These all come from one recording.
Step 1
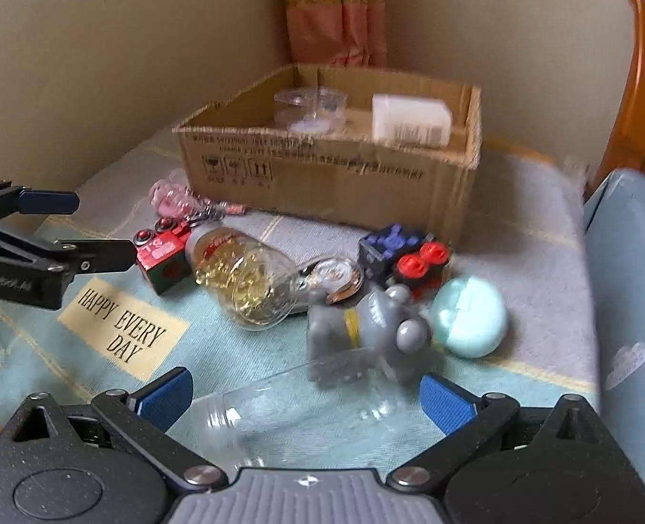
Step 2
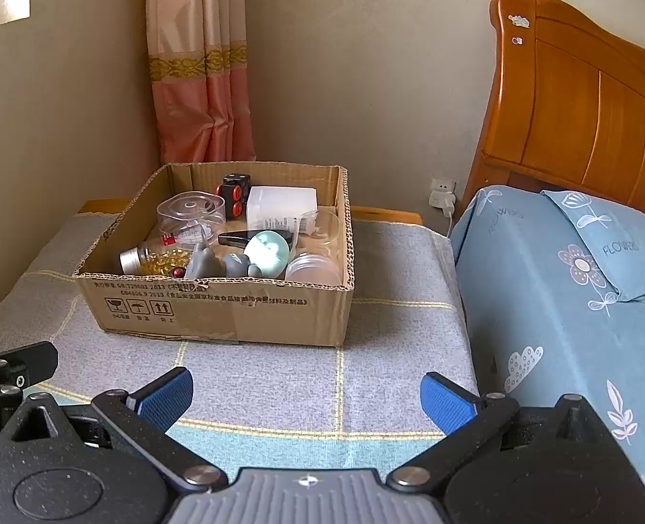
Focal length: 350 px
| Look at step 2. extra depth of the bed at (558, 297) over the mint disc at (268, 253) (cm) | 24.4 |
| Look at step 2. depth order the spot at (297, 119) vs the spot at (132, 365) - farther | spot at (297, 119) |
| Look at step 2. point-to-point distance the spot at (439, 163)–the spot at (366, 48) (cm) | 45.2 |
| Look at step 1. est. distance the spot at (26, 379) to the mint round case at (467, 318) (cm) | 32.4 |
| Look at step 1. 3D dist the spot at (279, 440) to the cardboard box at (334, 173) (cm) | 18.8 |
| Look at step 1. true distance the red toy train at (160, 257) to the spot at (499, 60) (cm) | 106.1 |
